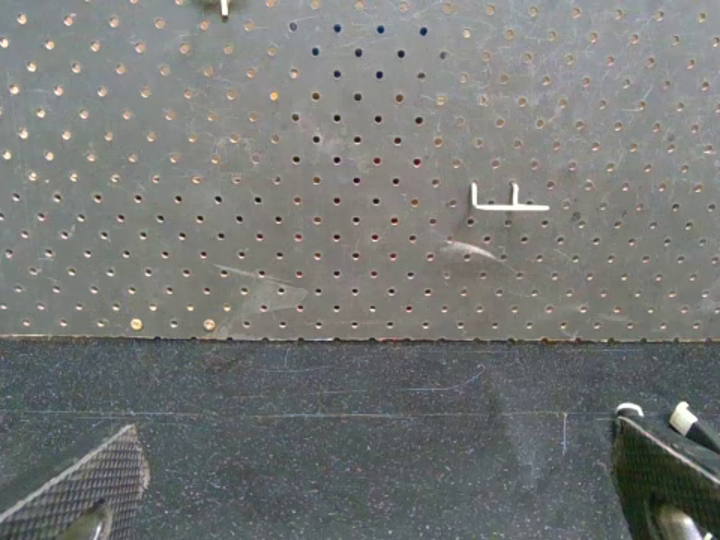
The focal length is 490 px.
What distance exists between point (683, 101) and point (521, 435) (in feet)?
0.767

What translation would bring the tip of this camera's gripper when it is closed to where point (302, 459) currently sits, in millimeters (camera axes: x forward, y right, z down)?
(173, -33, 69)

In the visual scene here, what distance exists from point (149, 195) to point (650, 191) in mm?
333

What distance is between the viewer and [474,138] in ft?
1.017

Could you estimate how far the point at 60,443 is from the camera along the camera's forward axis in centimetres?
27.5

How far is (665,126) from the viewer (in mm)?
309

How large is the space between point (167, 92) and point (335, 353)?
201 mm

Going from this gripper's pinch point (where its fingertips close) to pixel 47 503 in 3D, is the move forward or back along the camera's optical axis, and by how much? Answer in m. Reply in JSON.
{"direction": "back", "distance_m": 0.021}

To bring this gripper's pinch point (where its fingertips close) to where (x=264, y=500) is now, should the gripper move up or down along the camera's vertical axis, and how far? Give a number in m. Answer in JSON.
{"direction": "down", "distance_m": 0.082}

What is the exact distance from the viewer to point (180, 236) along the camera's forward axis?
32.8 centimetres

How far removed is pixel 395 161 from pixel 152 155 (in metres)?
0.155

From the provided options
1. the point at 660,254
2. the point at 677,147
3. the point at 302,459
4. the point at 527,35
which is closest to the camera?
the point at 302,459

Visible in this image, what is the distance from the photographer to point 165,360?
33.7 centimetres

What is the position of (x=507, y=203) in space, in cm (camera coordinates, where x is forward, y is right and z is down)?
(32.5, 9.9, -4.5)

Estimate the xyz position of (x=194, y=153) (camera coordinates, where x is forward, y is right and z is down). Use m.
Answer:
(0.310, -0.105, -0.074)

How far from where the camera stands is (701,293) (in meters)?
0.350

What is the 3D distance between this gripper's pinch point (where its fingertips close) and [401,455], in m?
0.191

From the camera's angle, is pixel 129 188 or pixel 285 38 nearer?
pixel 285 38

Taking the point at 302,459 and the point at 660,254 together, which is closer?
the point at 302,459

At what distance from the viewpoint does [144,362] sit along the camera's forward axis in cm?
33.5

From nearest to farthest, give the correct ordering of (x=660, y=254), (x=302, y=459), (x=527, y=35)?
1. (x=302, y=459)
2. (x=527, y=35)
3. (x=660, y=254)

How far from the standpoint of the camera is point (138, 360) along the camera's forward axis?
0.336m

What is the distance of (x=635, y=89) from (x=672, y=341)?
190 millimetres

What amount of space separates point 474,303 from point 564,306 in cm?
6.7

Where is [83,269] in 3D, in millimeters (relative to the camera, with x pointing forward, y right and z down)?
(334, -190, -1)

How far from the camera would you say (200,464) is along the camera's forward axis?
0.872 ft

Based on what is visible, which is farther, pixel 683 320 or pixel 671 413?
pixel 683 320
